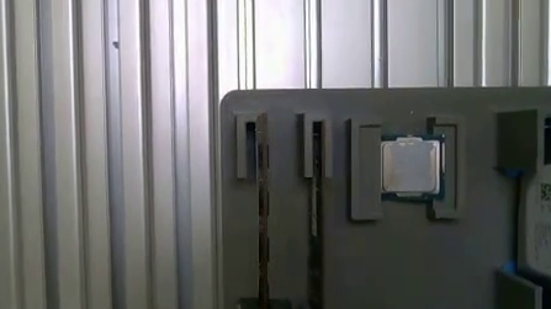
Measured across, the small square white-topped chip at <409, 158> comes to 0.032 m.
